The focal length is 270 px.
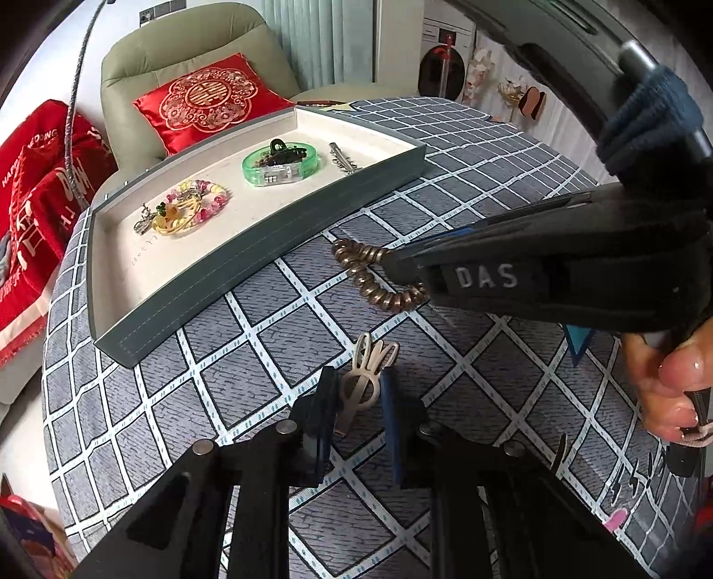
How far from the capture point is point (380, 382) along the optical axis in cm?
11.1

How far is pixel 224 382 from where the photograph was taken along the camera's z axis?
127mm

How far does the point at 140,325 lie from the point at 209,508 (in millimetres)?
117

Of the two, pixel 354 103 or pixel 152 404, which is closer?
pixel 152 404

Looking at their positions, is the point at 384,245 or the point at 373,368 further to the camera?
the point at 384,245

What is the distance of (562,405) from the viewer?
11.8 centimetres

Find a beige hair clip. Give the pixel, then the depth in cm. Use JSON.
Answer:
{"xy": [372, 354], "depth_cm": 13.5}

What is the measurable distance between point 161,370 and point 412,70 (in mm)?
1382

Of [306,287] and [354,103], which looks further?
[354,103]

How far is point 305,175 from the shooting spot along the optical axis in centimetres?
22.9

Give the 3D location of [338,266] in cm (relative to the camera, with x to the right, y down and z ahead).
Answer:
(-1.3, -2.4, 17.2)

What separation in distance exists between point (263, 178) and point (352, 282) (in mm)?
139

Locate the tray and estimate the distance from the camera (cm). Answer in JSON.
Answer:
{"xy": [264, 258], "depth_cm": 16.6}

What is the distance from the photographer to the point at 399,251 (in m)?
0.140

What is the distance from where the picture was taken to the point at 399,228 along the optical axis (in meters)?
0.194

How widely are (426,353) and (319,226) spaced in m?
0.112

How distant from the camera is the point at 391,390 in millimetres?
100

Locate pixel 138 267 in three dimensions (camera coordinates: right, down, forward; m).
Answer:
(-0.181, -0.030, 0.169)

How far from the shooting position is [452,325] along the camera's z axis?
0.148 meters

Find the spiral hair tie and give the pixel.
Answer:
(378, 296)
